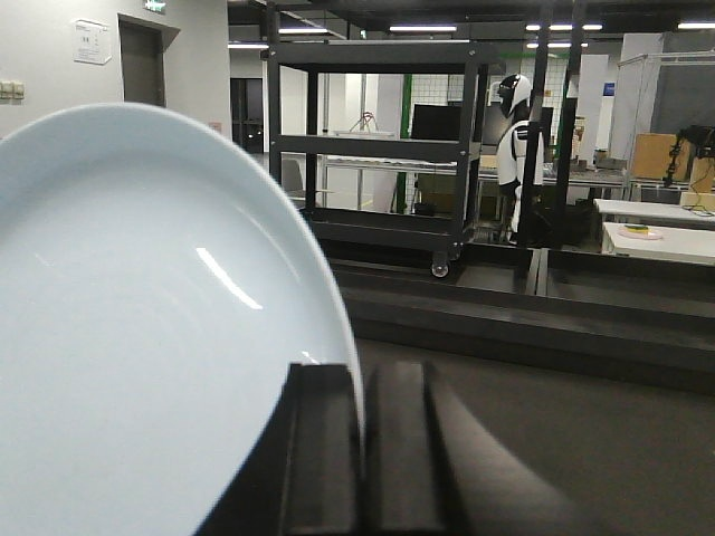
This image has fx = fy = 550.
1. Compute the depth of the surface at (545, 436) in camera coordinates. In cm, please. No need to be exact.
78 centimeters
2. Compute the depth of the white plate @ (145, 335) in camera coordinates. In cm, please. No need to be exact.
17 centimeters
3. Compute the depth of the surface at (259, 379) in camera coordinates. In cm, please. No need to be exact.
16 centimeters
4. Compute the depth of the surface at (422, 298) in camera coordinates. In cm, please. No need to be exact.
122 centimeters
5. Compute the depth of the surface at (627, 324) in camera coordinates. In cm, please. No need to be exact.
111 centimeters
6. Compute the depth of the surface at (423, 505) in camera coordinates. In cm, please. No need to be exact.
8 centimeters
